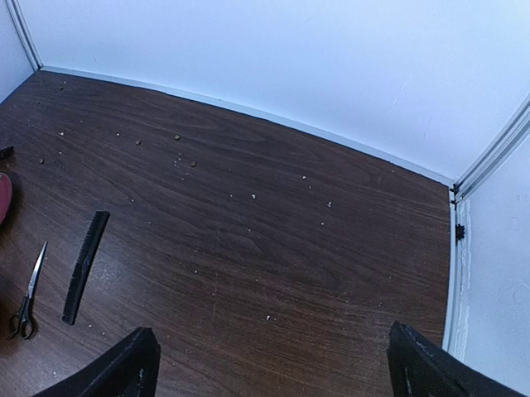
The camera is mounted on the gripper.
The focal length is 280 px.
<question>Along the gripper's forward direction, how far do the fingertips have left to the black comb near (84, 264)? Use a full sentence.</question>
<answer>The forward offset of the black comb near (84, 264) from the gripper's fingertips along the approach axis is 19.4 cm.</answer>
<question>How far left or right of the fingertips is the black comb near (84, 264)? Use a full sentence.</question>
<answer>The side-to-side move that centers the gripper on the black comb near (84, 264) is 25.7 cm to the left.</answer>
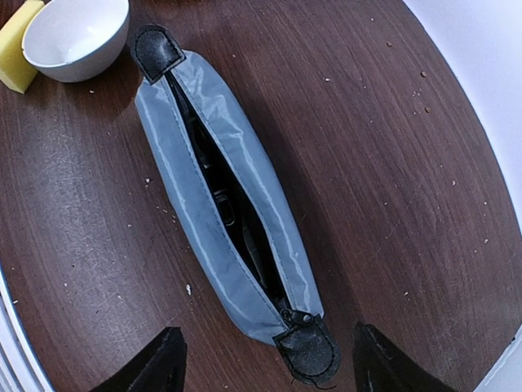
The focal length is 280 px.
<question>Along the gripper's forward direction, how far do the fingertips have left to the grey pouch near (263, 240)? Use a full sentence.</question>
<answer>The forward offset of the grey pouch near (263, 240) from the gripper's fingertips along the approach axis is 8.1 cm.</answer>
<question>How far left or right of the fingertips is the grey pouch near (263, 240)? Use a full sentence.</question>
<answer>The side-to-side move that centers the gripper on the grey pouch near (263, 240) is 0.3 cm to the left.</answer>
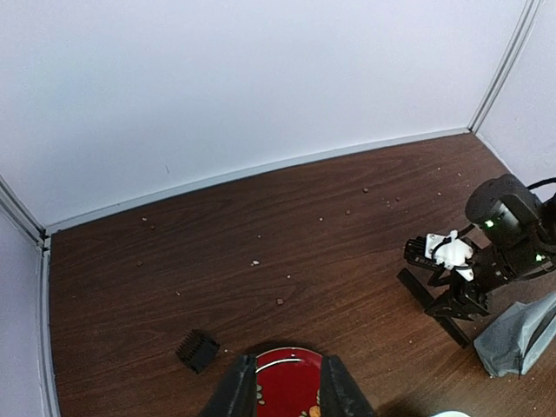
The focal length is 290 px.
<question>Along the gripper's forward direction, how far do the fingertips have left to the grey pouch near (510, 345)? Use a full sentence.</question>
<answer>The forward offset of the grey pouch near (510, 345) from the gripper's fingertips along the approach axis is 14.0 cm.</answer>
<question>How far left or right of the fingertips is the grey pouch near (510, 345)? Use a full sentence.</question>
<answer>The side-to-side move that centers the gripper on the grey pouch near (510, 345) is 31.4 cm to the right.</answer>
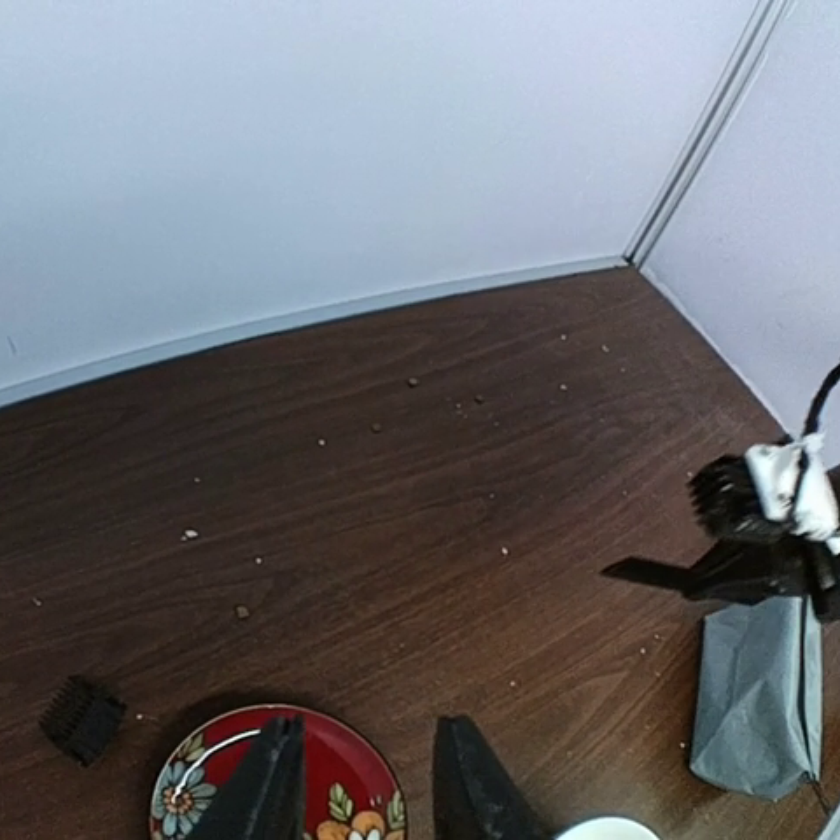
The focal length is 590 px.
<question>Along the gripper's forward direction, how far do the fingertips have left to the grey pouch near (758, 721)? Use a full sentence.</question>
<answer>The forward offset of the grey pouch near (758, 721) from the gripper's fingertips along the approach axis is 16.5 cm.</answer>
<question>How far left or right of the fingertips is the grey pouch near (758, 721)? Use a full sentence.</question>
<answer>The side-to-side move that centers the gripper on the grey pouch near (758, 721) is 29.9 cm to the right.</answer>
